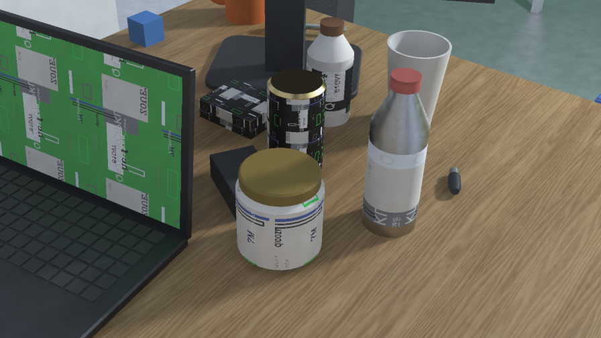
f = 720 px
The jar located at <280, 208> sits 68.3 cm from the camera.
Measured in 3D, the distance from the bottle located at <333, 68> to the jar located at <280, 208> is 28.2 cm.
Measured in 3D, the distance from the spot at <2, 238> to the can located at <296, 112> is 33.3 cm.
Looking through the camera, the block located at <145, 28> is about 111.5 cm away.
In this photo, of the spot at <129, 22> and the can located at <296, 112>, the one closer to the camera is the can located at <296, 112>.
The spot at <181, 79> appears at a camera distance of 67.0 cm.
